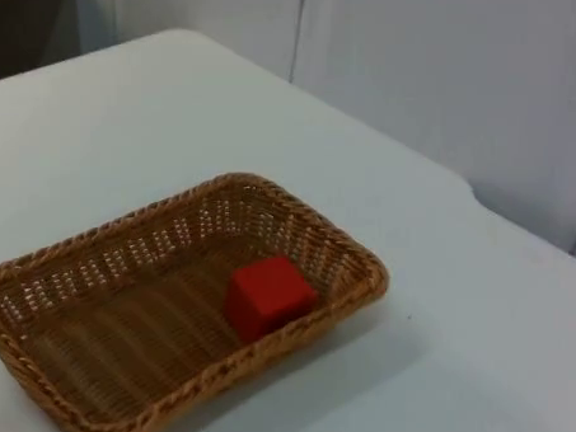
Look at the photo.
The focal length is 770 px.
Query: width of the red cube (inches)? Reply in plain English.
Result: The width across the red cube works out to 2.7 inches.
